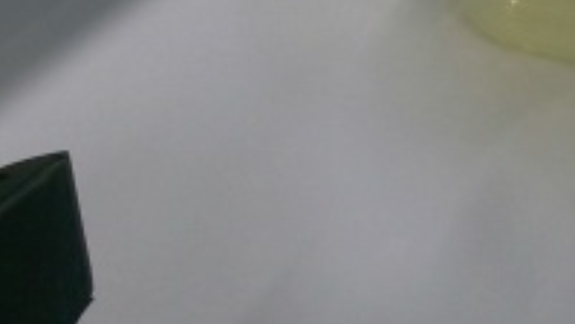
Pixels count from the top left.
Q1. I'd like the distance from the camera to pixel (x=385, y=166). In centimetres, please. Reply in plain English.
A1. Measured from the camera, pixel (x=385, y=166) is 15.8 centimetres away.

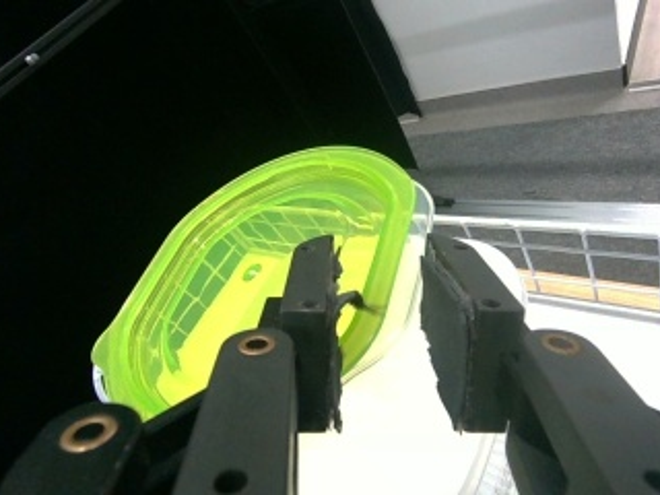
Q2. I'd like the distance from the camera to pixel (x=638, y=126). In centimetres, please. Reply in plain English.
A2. Measured from the camera, pixel (x=638, y=126) is 128.9 centimetres away.

